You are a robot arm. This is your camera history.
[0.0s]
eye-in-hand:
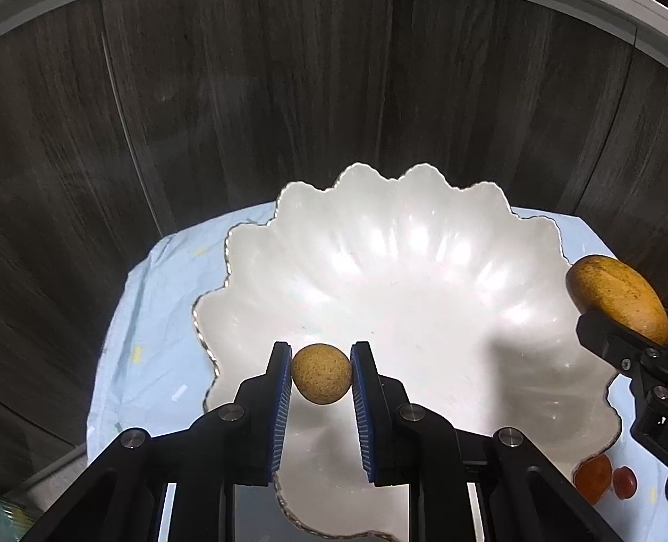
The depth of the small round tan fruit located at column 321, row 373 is 104 millimeters.
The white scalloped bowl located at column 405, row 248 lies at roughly 279 millimeters from the camera.
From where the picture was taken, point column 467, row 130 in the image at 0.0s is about 456 millimeters away.
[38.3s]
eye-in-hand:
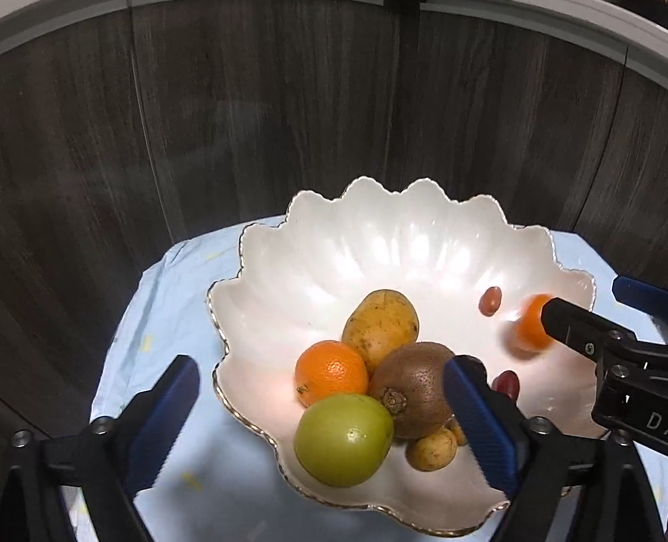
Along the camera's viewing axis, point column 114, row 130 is 270 millimeters out.
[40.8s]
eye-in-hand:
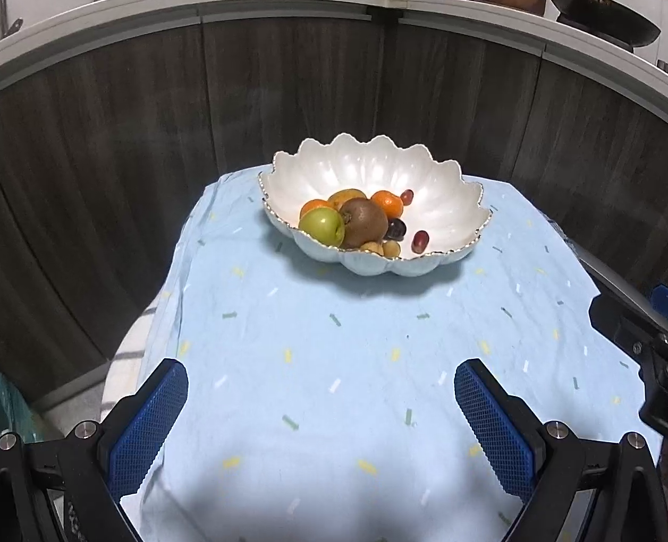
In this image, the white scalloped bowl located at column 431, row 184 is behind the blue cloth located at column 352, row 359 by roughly 174 millimeters.
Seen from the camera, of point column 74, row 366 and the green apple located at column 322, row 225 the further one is point column 74, row 366.
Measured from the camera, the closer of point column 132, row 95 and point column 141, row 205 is point column 132, row 95.
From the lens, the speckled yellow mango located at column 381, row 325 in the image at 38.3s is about 205 millimeters away.
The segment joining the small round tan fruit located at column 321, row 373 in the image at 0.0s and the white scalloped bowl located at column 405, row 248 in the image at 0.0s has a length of 194 millimeters.
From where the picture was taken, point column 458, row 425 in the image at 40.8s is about 235 millimeters away.
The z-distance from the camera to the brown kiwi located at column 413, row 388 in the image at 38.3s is 153 millimeters.
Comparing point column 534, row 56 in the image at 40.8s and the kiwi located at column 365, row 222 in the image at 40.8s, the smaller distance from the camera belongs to the kiwi located at column 365, row 222 in the image at 40.8s.
